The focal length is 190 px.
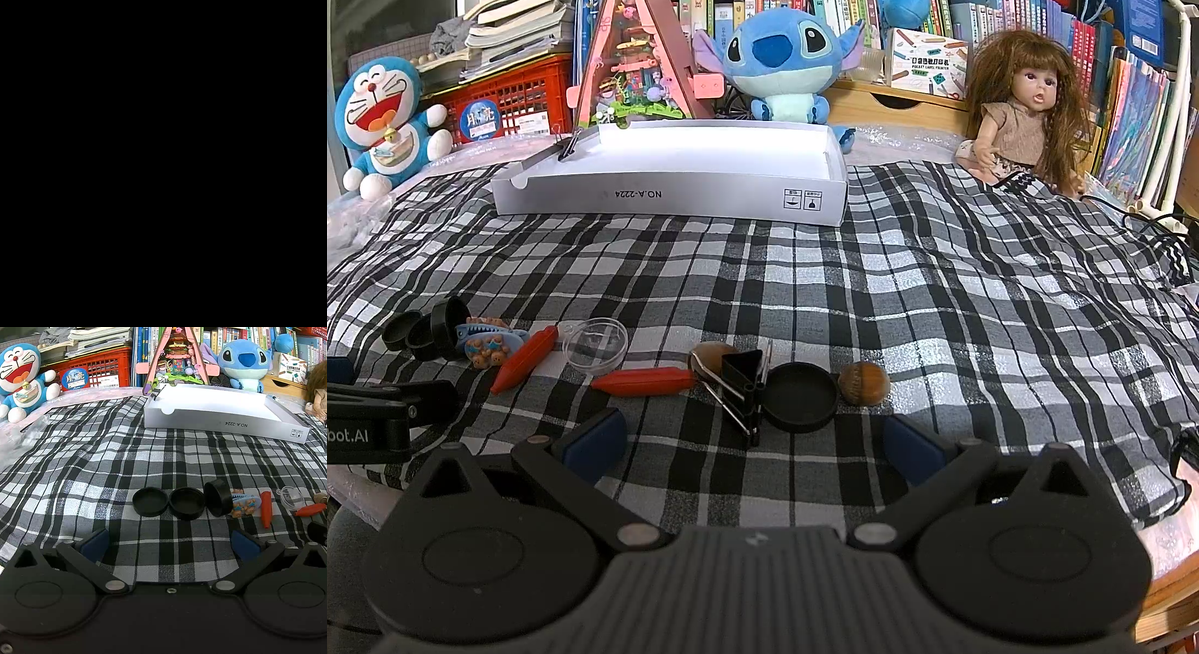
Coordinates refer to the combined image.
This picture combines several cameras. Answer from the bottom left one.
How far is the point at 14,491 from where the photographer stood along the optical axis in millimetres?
189

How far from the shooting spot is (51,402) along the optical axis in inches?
18.16

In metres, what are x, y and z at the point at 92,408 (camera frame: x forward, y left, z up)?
(0.386, 0.168, 0.190)

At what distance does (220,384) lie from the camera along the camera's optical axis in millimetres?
502

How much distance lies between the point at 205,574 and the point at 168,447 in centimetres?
17.3

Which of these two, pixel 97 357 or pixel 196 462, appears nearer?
pixel 196 462

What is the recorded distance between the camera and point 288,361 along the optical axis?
412 mm

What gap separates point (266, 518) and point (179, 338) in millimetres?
465

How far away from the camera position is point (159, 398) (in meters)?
0.385

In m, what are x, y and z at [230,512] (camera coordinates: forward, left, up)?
(0.157, -0.058, -0.019)

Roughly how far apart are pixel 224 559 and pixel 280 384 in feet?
2.079

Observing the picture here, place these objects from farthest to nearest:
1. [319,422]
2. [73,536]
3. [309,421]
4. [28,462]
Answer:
[319,422] → [309,421] → [28,462] → [73,536]

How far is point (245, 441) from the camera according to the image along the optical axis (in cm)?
26.5

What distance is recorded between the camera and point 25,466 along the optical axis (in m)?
0.226

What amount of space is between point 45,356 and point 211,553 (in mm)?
705

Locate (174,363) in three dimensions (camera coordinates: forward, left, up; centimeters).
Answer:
(41.0, -2.5, 33.2)

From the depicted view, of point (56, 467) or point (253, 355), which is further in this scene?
point (253, 355)

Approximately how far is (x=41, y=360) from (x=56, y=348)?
0.078 meters

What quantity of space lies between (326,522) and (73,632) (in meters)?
0.238

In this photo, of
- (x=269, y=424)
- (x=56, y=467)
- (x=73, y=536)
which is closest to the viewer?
(x=73, y=536)

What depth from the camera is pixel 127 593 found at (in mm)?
58

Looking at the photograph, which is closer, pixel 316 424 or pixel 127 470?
pixel 127 470

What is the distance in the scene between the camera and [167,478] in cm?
20.5
